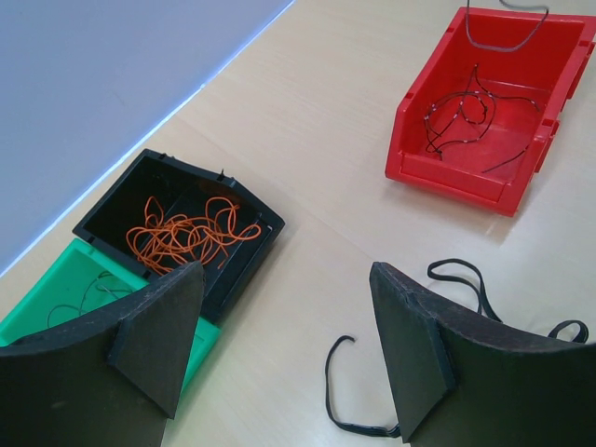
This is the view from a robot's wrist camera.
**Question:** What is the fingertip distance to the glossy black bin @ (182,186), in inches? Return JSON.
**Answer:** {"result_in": 12.3}

